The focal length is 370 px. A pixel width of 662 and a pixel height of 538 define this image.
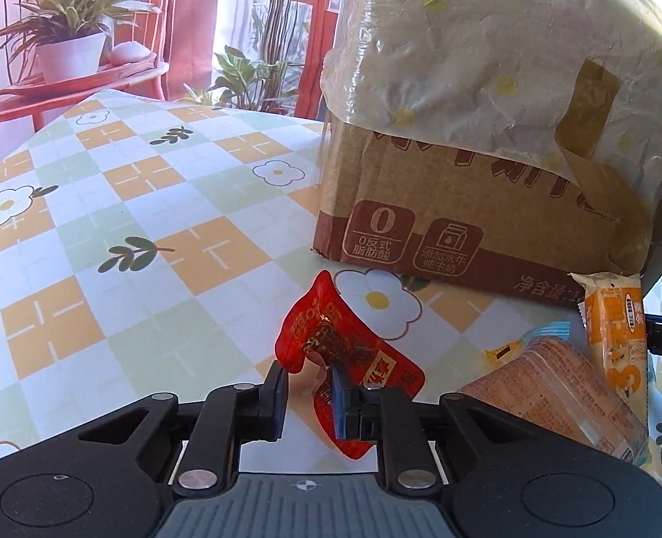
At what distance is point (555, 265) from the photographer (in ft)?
0.727

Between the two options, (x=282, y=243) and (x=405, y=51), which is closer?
(x=405, y=51)

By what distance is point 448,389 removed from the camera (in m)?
0.186

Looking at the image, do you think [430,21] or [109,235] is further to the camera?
[109,235]

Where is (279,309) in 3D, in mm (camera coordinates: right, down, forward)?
(-28, 22, 202)

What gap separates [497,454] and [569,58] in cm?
17.4

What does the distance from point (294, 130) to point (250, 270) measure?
216mm

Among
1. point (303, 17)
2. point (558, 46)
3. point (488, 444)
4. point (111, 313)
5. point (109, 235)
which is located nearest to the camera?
point (488, 444)

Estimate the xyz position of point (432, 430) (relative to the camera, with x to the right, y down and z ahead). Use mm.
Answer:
(28, 43, 91)

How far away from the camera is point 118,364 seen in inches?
6.16

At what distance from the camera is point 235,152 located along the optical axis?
1.046 feet

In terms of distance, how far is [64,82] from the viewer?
503mm

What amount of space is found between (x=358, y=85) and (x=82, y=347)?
0.186m

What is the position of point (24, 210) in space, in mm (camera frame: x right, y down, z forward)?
(-236, -49, 214)

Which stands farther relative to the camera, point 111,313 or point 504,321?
point 504,321

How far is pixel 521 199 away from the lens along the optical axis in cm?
19.0

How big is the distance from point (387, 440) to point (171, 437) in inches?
2.06

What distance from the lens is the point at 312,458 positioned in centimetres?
14.7

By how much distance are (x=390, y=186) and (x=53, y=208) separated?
24.1cm

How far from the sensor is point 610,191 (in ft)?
0.568

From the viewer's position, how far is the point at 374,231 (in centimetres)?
21.3

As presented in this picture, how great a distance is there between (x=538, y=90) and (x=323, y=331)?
15.2 cm

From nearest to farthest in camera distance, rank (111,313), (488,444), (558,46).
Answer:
1. (488,444)
2. (558,46)
3. (111,313)
